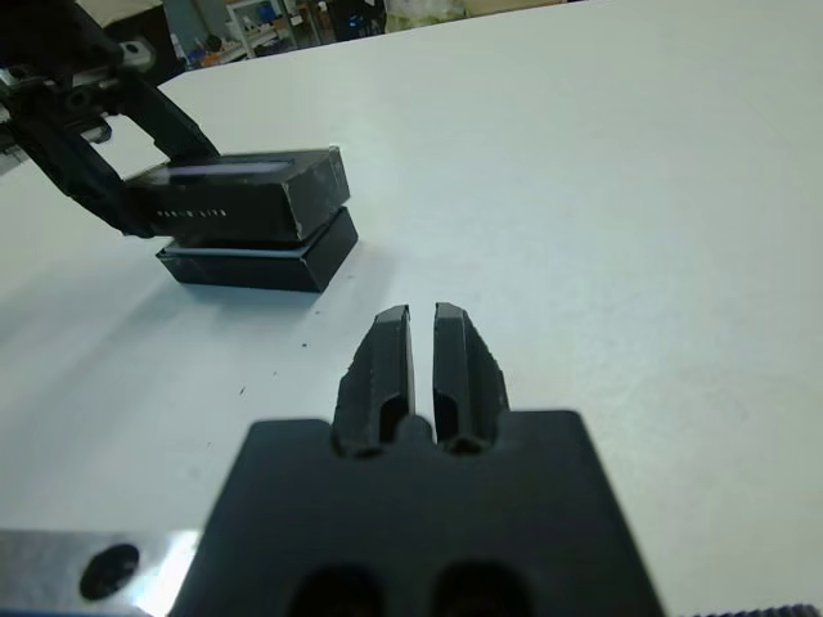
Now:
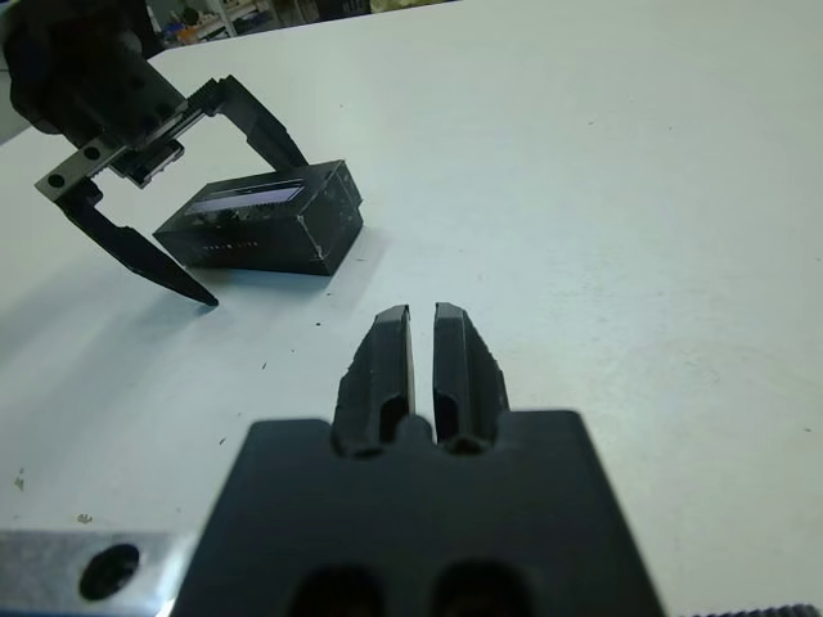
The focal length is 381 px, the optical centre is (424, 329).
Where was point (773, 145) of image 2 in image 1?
[797, 155]
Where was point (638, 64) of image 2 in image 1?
[649, 76]
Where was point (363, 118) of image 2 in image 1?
[366, 134]
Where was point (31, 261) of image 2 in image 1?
[30, 276]
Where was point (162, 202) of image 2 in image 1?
hidden
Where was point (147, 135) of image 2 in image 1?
moved
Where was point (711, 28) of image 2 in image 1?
[726, 40]
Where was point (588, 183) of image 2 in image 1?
[596, 195]
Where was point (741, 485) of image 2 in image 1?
[775, 542]
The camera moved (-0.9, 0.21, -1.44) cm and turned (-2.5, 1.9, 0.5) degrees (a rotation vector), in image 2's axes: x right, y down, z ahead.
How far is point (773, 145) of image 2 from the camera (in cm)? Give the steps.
Match in image 1: (797, 155)
Lens distortion: too large to triangulate
Estimated depth ≈ 21.5 cm
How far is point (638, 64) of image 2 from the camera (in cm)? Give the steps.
Match in image 1: (649, 76)
Lens distortion: small
Without the rotation = (649, 76) rotated by (2.5, -1.9, -0.5) degrees = (637, 55)
Disparity in y = 55 - 64 = -9 px, too small to triangulate
Estimated depth ≈ 31.3 cm
